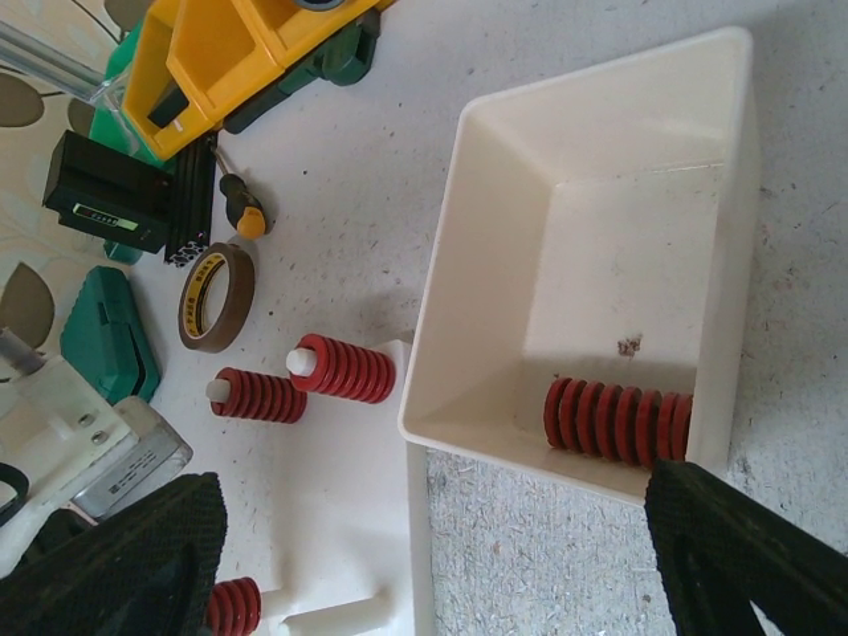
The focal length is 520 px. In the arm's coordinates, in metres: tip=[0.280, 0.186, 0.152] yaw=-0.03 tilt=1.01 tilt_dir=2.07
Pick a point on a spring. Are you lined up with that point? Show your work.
Spring: at (634, 427)
Spot straight below the gripper: (586, 498)
Gap right in the picture ≈ 0.002 m
Gap up in the picture ≈ 0.025 m
Picture right, in the arm's axes = (cos(yaw), sin(yaw)) = (cos(-0.03), sin(-0.03)) = (1.000, -0.030)
Picture up, in the arm's axes = (-sin(yaw), cos(yaw)) = (0.030, 1.000)
Move = gap right · picture right + gap up · picture up = 0.002 · (1.000, -0.030) + 0.025 · (0.030, 1.000) = (0.003, 0.025) m
Goal = tip + move = (0.280, 0.186) + (0.003, 0.025) = (0.283, 0.211) m
Distance to move = √(0.003² + 0.025²) = 0.025 m
Lined up (within 0.02 m)? 0.025 ≥ 0.02, so no
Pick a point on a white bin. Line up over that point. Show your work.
White bin: at (599, 211)
Spot straight below the gripper: (586, 498)
Gap right in the picture ≈ -0.007 m (as if seen from straight overhead; perspective puts the point's pixel right of the landing spot)
Gap up in the picture ≈ 0.129 m
Picture right, in the arm's axes = (cos(yaw), sin(yaw)) = (cos(-0.03), sin(-0.03)) = (1.000, -0.030)
Picture up, in the arm's axes = (-sin(yaw), cos(yaw)) = (0.030, 1.000)
Move = gap right · picture right + gap up · picture up = -0.007 · (1.000, -0.030) + 0.129 · (0.030, 1.000) = (-0.003, 0.129) m
Goal = tip + move = (0.280, 0.186) + (-0.003, 0.129) = (0.277, 0.315) m
Distance to move = √((-0.003)² + 0.129²) = 0.129 m
Lined up to begin with (within 0.02 m)? 0.129 ≥ 0.02, so no
